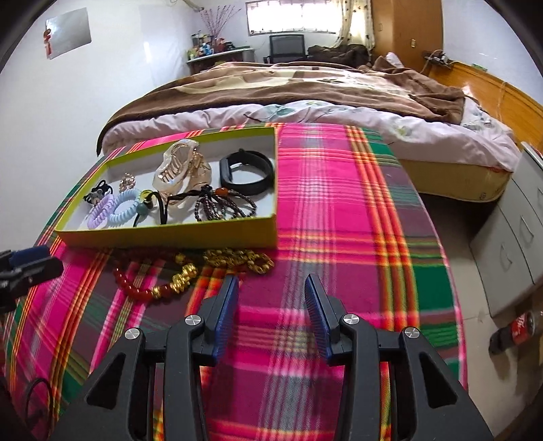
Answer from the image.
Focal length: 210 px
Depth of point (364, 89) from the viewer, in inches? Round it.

28 in

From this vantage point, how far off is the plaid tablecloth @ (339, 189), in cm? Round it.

20 cm

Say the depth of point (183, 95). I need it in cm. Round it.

72 cm

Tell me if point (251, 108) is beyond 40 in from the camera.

no

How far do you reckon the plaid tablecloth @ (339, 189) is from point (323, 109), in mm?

425 mm

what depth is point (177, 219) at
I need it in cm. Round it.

18 cm

